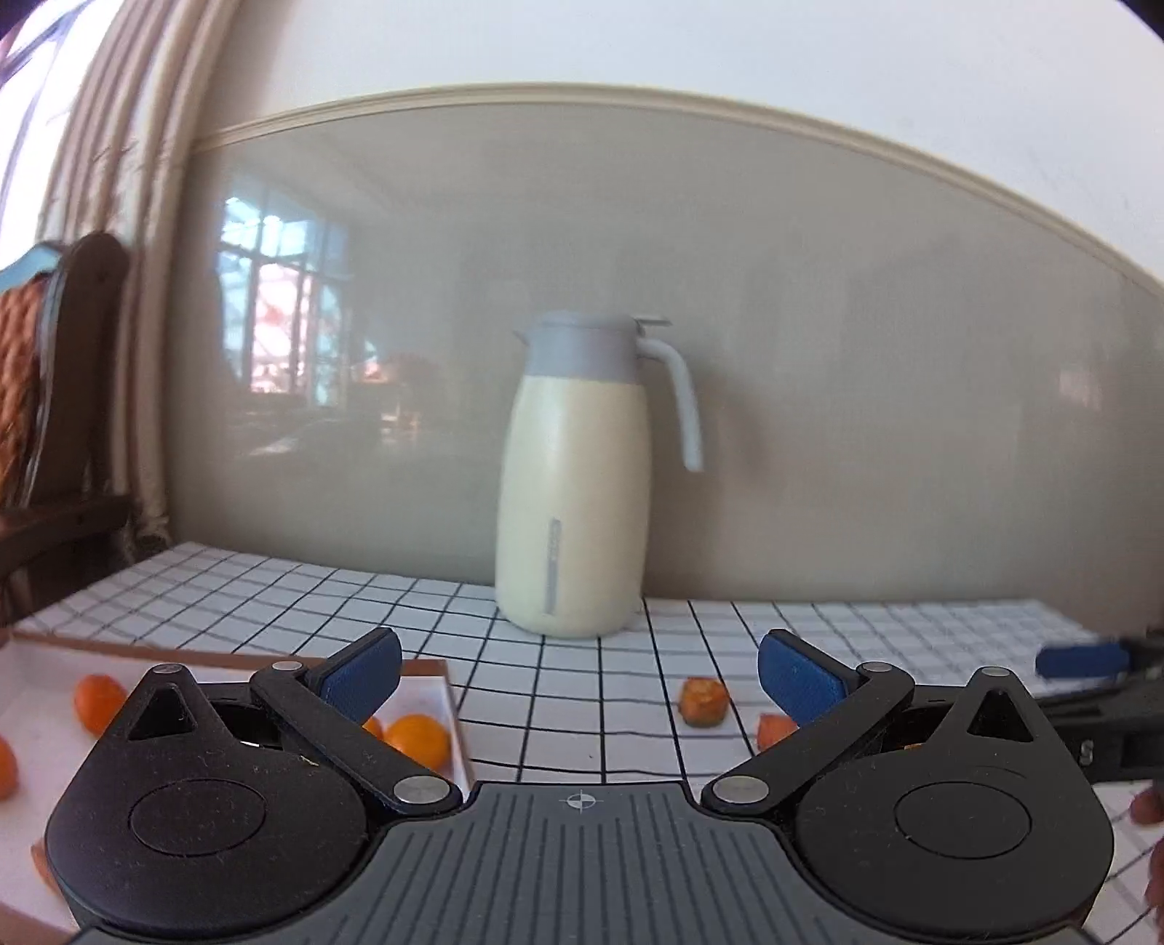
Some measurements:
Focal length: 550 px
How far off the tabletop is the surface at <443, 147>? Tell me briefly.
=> Its height is 493 mm.
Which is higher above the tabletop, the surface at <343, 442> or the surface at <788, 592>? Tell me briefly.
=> The surface at <343, 442> is higher.
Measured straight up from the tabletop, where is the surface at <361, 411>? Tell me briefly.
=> It's 172 mm up.
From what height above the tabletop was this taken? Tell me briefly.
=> The camera is at 219 mm.
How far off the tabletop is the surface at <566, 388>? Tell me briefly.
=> Its height is 211 mm.
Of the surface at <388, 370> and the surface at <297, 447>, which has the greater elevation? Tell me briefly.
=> It's the surface at <388, 370>.
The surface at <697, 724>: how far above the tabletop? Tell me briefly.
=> It's 0 mm up.
